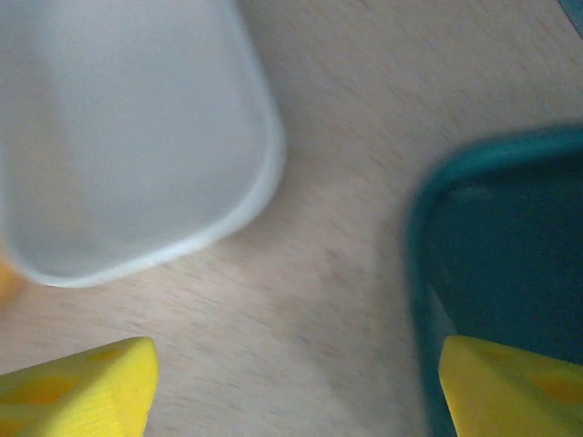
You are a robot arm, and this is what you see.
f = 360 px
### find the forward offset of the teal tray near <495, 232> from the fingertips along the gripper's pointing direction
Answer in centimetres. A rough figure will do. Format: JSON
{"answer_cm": 13}

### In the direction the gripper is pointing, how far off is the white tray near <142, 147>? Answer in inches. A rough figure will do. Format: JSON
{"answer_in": 7}

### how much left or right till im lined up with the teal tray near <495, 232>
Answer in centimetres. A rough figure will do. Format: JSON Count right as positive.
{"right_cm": 12}

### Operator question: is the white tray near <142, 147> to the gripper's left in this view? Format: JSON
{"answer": true}

